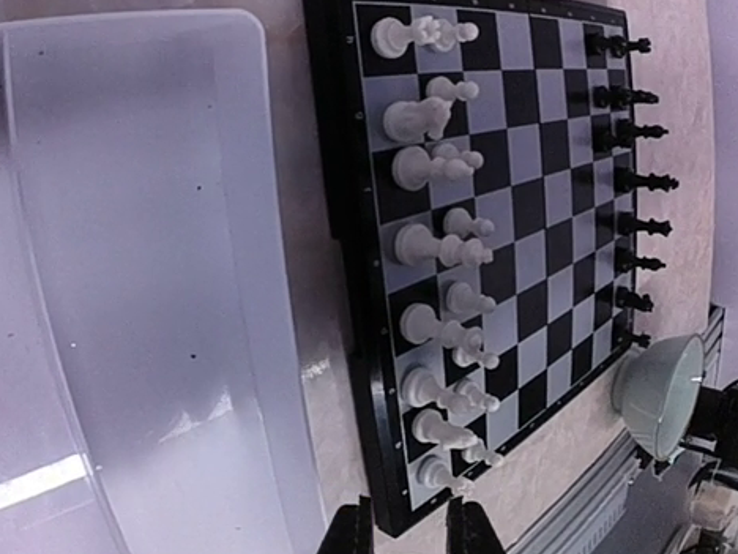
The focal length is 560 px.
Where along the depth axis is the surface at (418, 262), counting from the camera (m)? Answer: Approximately 0.256 meters.
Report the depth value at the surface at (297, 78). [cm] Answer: Approximately 21.8 centimeters.
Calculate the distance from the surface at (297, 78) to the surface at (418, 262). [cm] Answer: Approximately 9.9 centimeters.
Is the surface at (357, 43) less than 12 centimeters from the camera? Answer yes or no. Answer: No.
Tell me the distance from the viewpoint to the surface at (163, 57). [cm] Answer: Approximately 17.8 centimeters.
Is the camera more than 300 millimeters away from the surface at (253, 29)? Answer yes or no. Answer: No.
